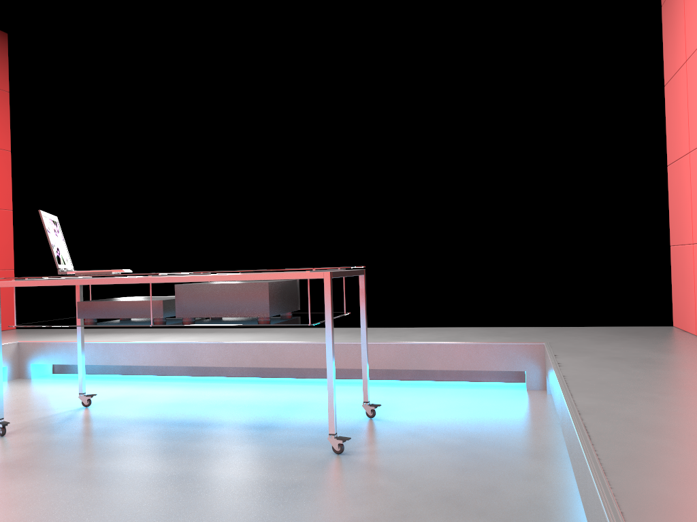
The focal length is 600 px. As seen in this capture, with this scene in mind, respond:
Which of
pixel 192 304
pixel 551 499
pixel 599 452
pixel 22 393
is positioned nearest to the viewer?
pixel 599 452

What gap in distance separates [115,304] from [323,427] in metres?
1.06

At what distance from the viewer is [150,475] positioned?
206cm

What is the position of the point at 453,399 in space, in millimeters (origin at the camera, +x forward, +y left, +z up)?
(3042, -530, -701)

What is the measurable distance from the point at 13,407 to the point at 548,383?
2.76m

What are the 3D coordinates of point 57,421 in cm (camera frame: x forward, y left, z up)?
(286, 138, -76)

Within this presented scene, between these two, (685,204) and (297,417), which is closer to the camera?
(297,417)

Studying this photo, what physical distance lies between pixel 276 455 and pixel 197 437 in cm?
45

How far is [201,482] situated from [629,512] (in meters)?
1.37

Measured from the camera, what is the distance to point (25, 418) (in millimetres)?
2946

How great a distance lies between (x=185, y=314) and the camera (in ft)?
8.39

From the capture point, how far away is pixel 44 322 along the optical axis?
2752 mm

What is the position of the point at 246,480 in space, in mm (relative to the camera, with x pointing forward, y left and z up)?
(1977, 336, -721)

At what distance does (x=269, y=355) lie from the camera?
142 inches

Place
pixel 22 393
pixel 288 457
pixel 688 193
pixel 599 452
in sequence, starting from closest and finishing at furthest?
pixel 599 452
pixel 288 457
pixel 688 193
pixel 22 393

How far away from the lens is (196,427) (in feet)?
8.74

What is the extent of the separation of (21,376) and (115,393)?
3.51 ft

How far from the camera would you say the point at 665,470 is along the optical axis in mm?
1246

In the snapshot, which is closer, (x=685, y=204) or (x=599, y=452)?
(x=599, y=452)

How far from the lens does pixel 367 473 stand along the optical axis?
201 centimetres

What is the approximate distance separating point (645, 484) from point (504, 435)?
1250mm

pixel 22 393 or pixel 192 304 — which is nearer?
pixel 192 304

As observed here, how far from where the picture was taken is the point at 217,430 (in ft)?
8.55
